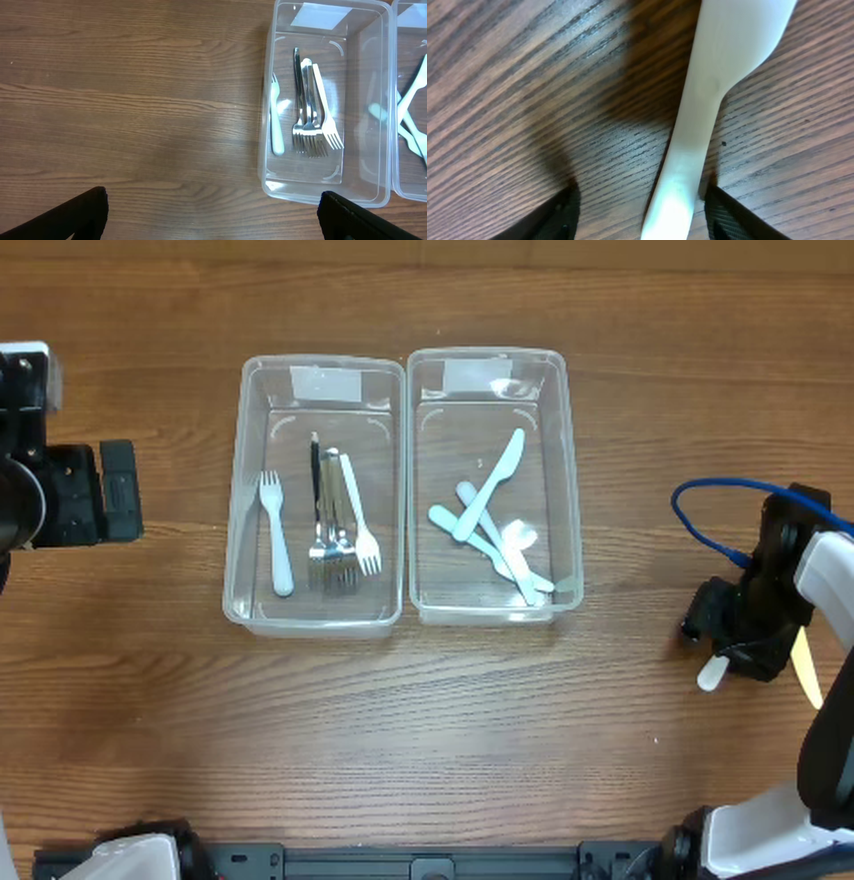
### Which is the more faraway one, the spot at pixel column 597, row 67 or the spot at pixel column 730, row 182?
spot at pixel column 730, row 182

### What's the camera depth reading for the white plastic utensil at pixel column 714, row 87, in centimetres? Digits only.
6.7

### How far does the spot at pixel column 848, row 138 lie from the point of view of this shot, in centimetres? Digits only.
7.8

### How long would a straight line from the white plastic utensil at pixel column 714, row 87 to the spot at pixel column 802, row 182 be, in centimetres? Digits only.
6.3

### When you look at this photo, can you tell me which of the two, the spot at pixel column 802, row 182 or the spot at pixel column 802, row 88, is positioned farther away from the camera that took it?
spot at pixel column 802, row 182

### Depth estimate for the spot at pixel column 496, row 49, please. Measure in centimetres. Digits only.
6.2

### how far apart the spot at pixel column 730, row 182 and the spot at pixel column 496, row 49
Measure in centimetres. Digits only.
9.7

